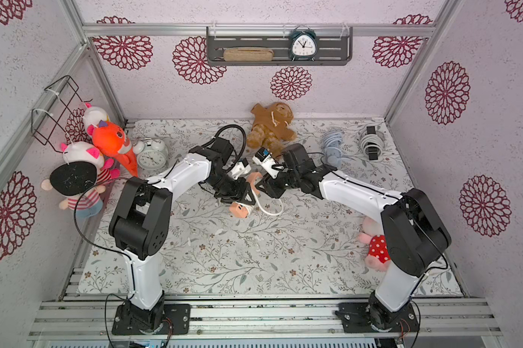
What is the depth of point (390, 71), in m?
1.103
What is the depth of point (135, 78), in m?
1.115
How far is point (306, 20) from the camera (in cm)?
94.6
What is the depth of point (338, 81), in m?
1.141
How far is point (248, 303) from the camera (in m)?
0.789
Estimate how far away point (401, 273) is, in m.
0.549
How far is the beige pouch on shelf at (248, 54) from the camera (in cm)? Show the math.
True span ≈ 16.4 cm
Edges: (223, 54), (274, 54)
Span in the image = 274 - 223 = 51 px
Focal length ≈ 280 px
Depth = focal length × true span / span in the image = 280 × 16.4 / 51 = 90.0 cm
